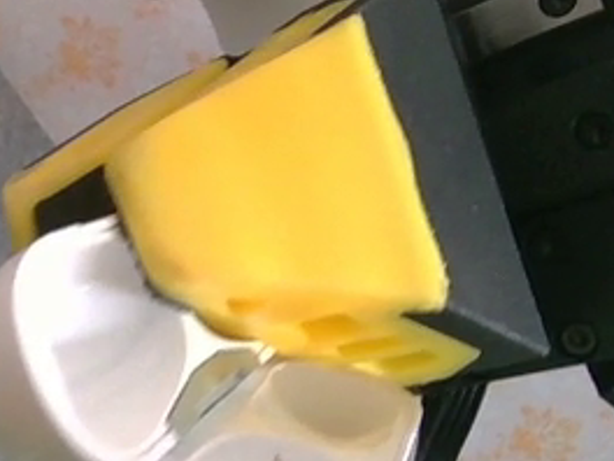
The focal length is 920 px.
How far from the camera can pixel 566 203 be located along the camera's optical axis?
15.5 cm

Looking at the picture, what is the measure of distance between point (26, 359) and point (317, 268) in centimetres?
3.9

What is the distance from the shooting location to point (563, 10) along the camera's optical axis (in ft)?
0.524

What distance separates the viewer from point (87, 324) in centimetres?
8.0

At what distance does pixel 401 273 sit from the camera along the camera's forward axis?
103mm

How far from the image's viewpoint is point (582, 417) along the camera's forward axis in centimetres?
71.7

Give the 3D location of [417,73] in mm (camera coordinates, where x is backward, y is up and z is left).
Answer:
(-118, 19, -13)

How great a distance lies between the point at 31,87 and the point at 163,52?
4.09 inches

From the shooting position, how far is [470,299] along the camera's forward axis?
111 mm

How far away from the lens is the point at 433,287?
0.104 metres

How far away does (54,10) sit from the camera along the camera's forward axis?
62.7cm

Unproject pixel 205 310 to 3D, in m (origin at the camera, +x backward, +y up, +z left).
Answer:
(-0.097, -0.009, 0.011)

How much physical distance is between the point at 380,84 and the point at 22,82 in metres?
0.591

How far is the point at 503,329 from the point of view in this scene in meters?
0.119

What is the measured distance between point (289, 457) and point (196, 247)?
0.075 feet

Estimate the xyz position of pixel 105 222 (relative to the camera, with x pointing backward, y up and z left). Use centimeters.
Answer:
(-9.1, 0.1, 2.0)
